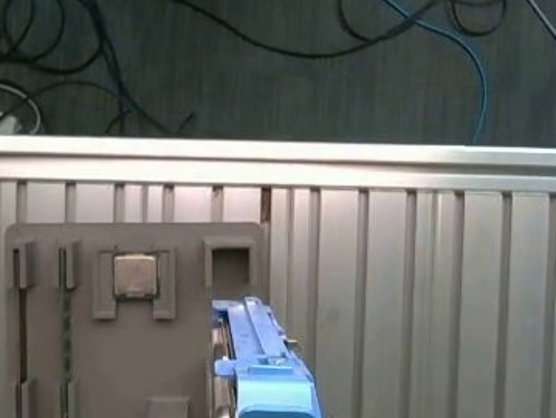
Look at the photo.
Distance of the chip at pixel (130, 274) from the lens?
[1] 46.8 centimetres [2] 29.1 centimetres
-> 1
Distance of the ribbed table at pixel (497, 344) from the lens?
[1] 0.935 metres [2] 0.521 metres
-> 2
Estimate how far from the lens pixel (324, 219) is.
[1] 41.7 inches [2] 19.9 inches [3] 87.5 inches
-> 2
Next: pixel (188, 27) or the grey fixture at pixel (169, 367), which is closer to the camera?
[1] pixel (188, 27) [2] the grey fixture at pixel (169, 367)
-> 2
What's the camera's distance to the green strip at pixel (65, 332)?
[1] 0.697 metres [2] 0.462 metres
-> 2
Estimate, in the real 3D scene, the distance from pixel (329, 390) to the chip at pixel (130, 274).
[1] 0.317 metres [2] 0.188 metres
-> 2
